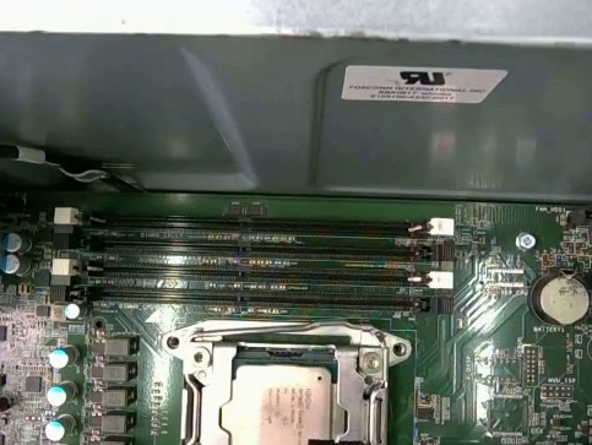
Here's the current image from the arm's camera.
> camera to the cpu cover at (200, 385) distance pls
19.4 cm.
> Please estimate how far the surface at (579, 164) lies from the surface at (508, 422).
10.8 cm.
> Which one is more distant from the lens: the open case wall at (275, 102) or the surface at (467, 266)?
The surface at (467, 266).
